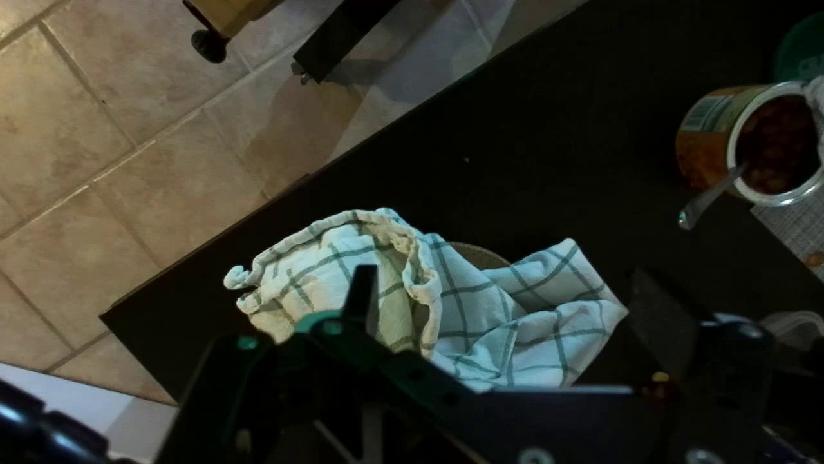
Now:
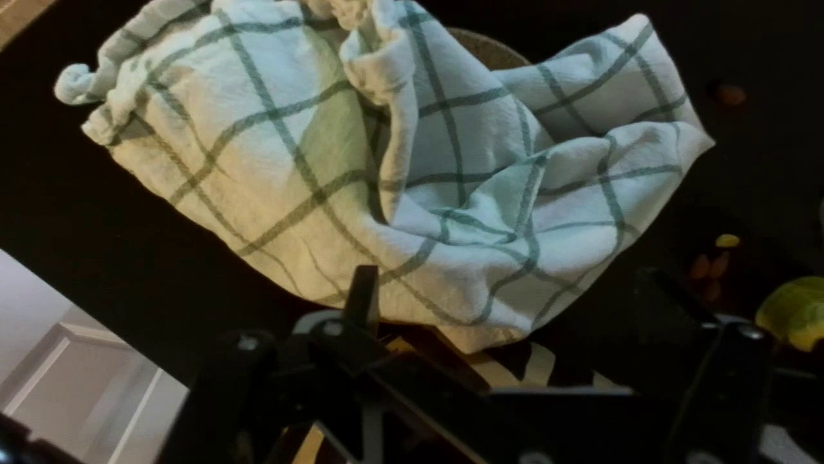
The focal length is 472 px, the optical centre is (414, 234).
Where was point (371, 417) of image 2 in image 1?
on the gripper
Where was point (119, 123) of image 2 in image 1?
[264, 303]
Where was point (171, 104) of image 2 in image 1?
[302, 295]
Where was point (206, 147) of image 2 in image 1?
hidden
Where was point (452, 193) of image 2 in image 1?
[461, 344]
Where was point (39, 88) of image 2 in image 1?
[208, 277]
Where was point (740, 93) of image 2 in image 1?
[644, 274]
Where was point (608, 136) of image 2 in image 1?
[556, 310]
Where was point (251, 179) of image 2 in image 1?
hidden
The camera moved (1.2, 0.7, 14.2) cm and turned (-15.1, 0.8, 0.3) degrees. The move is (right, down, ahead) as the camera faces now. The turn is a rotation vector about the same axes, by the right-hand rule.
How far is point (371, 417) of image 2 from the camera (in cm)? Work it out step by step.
In image 1: it moves with the camera, so can't triangulate
Depth: about 9.6 cm
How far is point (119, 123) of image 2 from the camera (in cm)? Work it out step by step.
In image 1: (264, 303)
Lens distortion: small
With the camera's turn undone = (264, 303) rotated by (15.1, -0.8, -0.3) degrees = (257, 179)
Disparity in x = 257 - 119 = 138 px
Pixels from centre = 257 - 414 = -157 px
Depth = (focal length * move right - pixels from centre * move ahead) / disparity = (472 * 1.2 - (-157) * 14.2) / 138 = (566.4 - (-2229.4)) / 138 = 2795.8 / 138 = 20.3 cm
